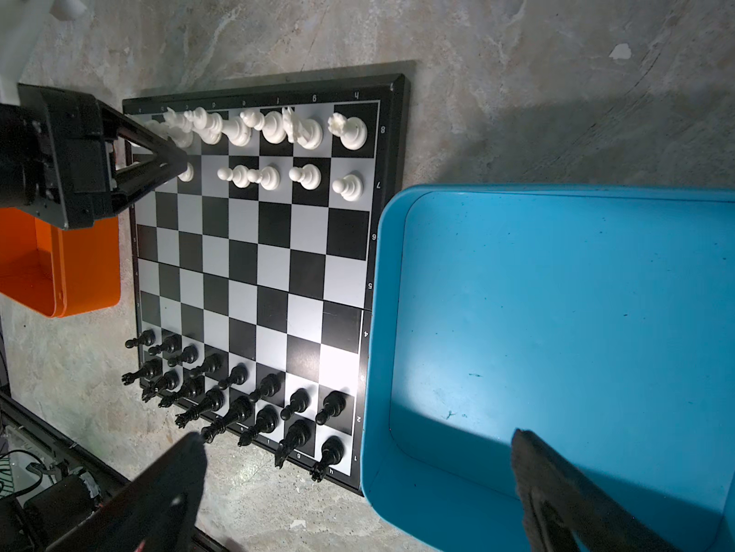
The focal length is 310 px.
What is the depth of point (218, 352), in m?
0.288
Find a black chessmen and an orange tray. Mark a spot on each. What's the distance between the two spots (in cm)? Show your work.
Black chessmen: at (333, 403), depth ≈ 23.3 cm
Orange tray: at (54, 269), depth ≈ 31.0 cm
Difference across the image ≈ 30.0 cm
Depth difference = 31.0 − 23.3 = 7.7 cm
Straight-line distance = √(difference across the image² + depth difference²) = √(30.0² + 7.7²) = 31.0 cm
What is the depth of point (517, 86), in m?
0.178
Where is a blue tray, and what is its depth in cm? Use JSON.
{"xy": [578, 315], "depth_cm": 17.8}
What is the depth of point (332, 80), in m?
0.208
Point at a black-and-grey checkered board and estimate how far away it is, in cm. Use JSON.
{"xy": [257, 263], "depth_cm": 25.4}
